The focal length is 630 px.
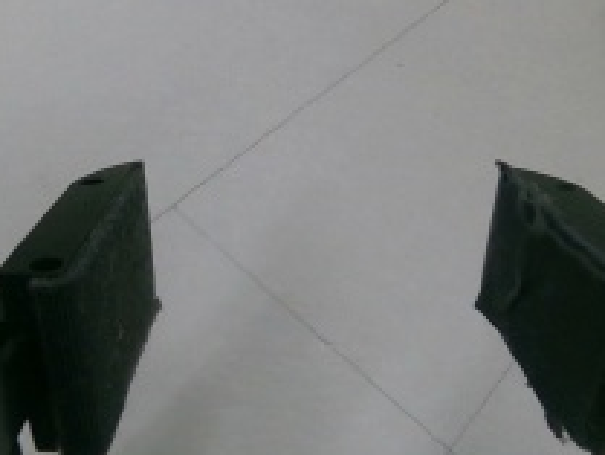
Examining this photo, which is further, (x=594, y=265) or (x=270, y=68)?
(x=270, y=68)

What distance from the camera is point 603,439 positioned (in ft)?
0.28

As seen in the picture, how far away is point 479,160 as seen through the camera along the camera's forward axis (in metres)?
0.20

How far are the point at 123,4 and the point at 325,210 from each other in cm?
9.8

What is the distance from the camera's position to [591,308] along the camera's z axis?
83 mm

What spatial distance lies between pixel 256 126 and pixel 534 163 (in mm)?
87

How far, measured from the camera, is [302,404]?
14.4cm

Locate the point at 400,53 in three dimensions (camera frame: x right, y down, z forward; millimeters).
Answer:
(33, -58, 217)

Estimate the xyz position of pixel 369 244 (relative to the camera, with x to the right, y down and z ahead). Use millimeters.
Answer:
(18, 5, 172)

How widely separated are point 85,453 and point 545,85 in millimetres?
196

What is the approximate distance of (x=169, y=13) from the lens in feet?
0.68

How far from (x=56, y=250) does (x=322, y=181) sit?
4.34 inches

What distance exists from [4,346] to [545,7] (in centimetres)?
23.6

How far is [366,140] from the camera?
7.57 inches

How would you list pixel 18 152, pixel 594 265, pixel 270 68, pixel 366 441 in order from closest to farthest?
pixel 594 265 < pixel 366 441 < pixel 18 152 < pixel 270 68

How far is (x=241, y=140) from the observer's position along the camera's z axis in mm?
184

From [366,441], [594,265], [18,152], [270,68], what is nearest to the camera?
[594,265]

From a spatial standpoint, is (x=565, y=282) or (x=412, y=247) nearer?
(x=565, y=282)

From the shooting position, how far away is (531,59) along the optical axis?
0.748 feet

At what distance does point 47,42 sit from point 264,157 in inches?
3.00

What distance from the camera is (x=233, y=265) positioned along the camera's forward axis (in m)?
0.16

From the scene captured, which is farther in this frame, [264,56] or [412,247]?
[264,56]

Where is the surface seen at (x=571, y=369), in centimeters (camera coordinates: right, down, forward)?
(3.8, 2.0, 8.8)
